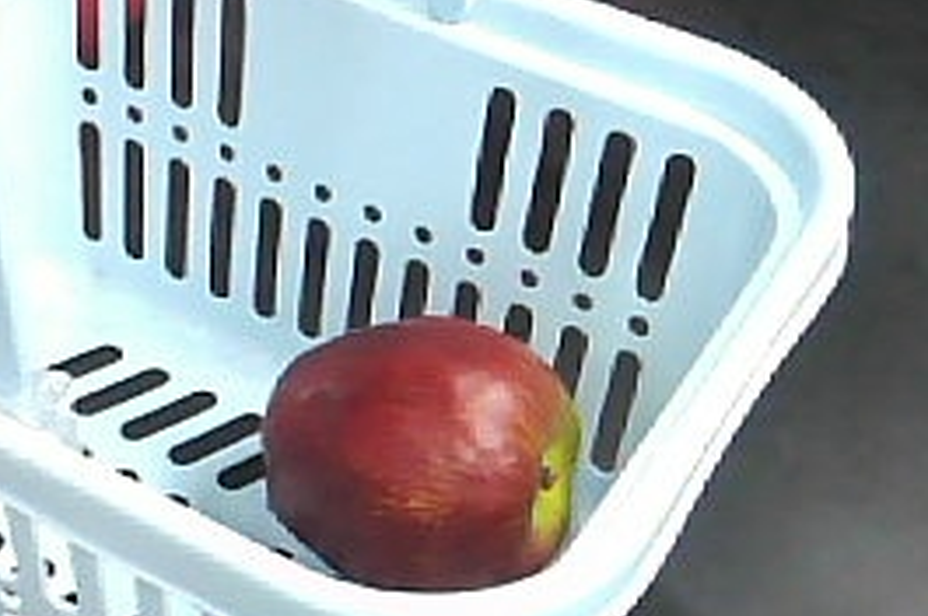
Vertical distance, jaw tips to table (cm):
27
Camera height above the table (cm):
38
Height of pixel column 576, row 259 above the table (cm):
9
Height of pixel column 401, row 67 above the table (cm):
13
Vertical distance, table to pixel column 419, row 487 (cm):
7
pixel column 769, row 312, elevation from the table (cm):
15
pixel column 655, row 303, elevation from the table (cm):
9
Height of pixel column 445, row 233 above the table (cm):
8
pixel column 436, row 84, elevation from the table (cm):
12
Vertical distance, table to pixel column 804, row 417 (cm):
0
